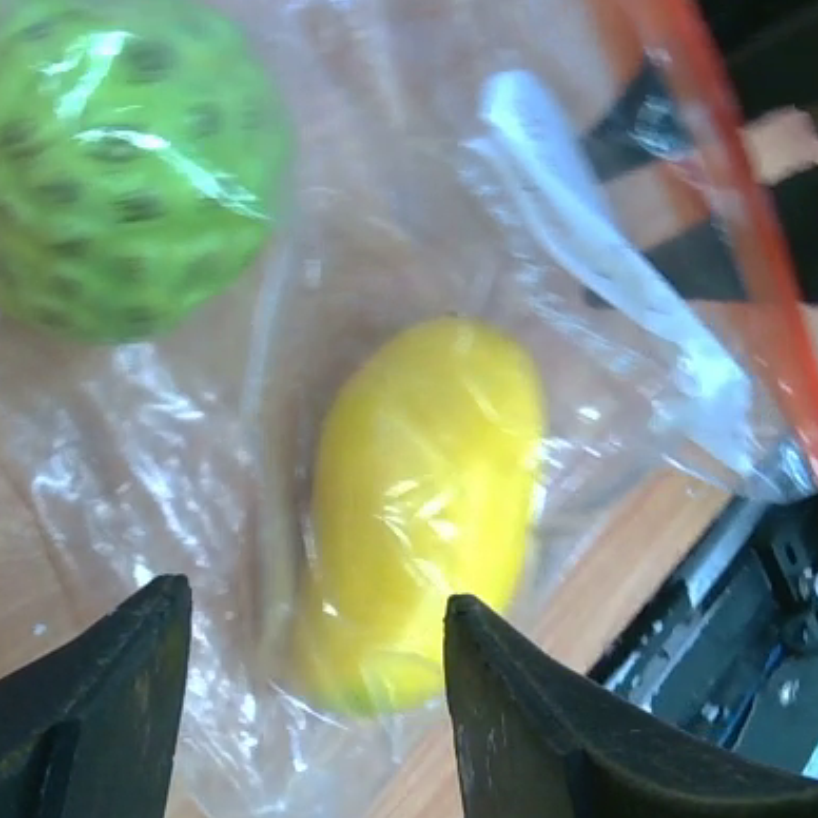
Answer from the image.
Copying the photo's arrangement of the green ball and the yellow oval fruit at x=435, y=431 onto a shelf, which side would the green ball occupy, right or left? left
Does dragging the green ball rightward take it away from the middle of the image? no
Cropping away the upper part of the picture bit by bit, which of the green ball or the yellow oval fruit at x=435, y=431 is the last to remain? the yellow oval fruit
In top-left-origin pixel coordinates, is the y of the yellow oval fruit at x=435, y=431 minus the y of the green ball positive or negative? positive
